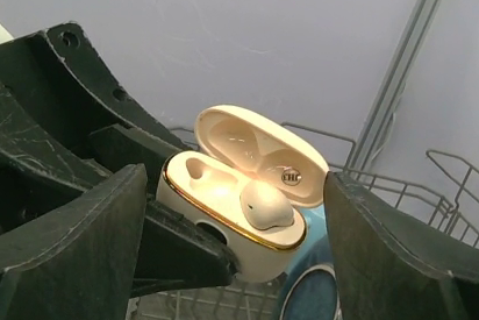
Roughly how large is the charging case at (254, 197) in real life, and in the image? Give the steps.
Actual size ≈ 4.9 cm
Edge pixels: (189, 151), (306, 234)
Size in pixels = √((306 - 189)² + (234 - 151)²) = 143 px
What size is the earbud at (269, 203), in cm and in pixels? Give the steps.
Actual size ≈ 1.5 cm
Edge pixels: (242, 208), (288, 200)
Size in pixels = √((288 - 242)² + (208 - 200)²) = 47 px
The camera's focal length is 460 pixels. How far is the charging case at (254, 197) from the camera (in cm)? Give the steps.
Depth = focal length × actual size / size in pixels = 460 × 4.9 / 143 = 15.8 cm
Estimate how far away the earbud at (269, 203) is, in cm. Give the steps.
Depth = focal length × actual size / size in pixels = 460 × 1.5 / 47 = 14.7 cm
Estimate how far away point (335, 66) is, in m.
0.795
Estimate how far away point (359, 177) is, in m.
0.940
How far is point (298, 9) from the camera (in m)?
0.713
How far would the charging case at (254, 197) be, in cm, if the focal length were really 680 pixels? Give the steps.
Depth = focal length × actual size / size in pixels = 680 × 4.9 / 143 = 23.3 cm
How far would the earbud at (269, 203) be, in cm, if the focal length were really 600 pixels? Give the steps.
Depth = focal length × actual size / size in pixels = 600 × 1.5 / 47 = 19.1 cm
